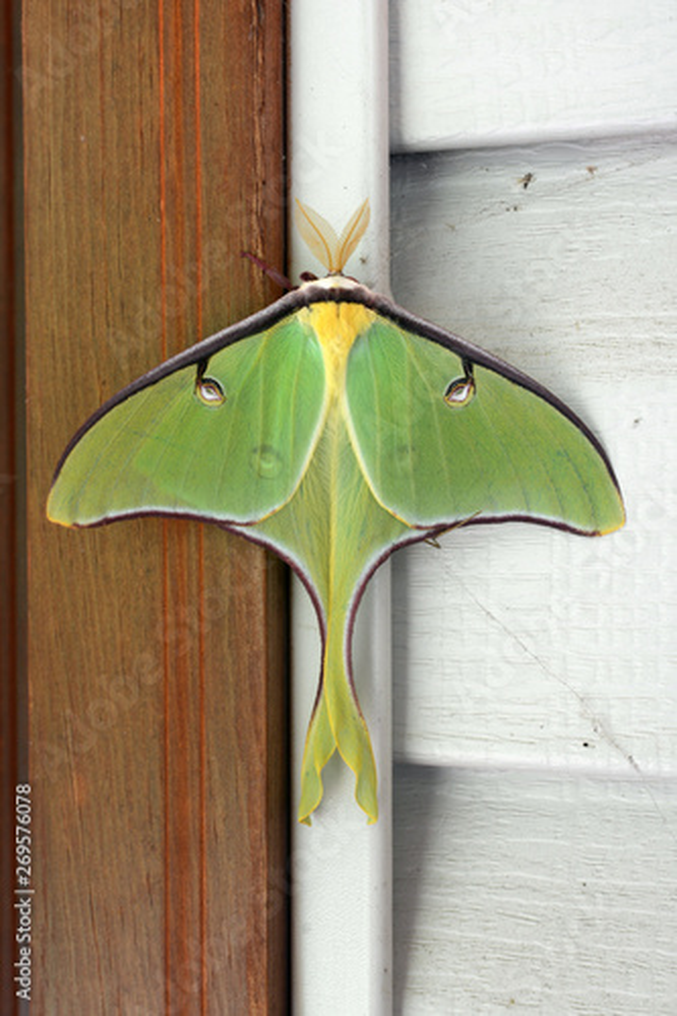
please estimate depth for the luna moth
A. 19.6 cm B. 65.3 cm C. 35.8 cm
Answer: A
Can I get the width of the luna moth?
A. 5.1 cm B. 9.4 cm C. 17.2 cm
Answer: B
